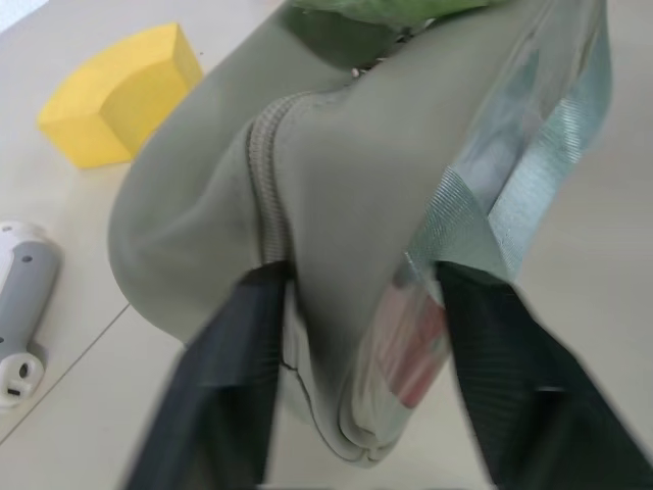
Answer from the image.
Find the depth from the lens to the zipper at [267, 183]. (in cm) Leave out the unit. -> 8.8
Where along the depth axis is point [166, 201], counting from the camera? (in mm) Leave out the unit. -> 105
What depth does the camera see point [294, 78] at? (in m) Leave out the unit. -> 0.119
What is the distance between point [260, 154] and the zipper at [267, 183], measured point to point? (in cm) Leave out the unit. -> 0.6
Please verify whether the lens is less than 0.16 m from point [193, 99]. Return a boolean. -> true
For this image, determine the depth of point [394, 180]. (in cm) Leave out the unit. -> 7.3
